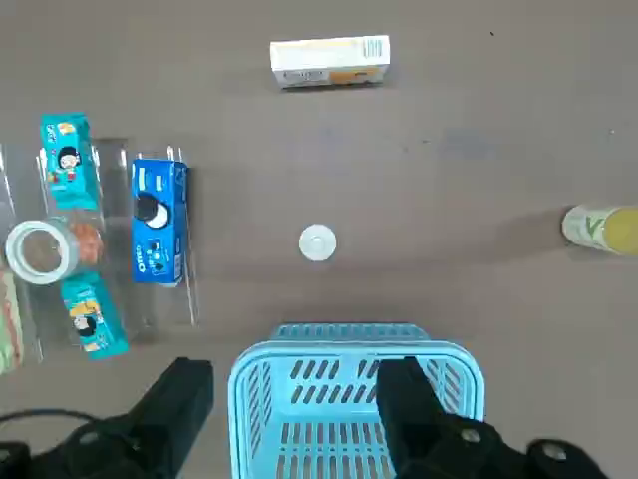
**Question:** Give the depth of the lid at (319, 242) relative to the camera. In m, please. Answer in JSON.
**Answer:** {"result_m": 0.630}

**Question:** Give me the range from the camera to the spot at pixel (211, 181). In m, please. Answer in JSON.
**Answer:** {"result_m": 0.617}

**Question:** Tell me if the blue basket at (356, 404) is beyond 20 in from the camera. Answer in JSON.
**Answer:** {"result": true}

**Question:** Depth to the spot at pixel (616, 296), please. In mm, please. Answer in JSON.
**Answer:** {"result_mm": 640}

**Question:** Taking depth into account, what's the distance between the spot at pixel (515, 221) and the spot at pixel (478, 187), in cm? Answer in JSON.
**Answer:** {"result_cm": 8.5}

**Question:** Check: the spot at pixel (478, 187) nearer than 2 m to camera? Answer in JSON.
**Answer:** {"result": true}

